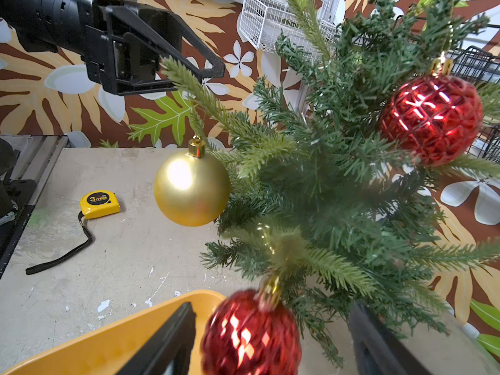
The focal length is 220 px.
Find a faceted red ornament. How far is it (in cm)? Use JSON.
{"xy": [250, 341], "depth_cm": 9.3}
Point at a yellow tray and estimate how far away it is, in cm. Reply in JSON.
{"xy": [86, 360], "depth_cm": 24.4}
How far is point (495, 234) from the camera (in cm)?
40.3
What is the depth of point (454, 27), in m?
0.14
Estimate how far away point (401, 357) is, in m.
0.06
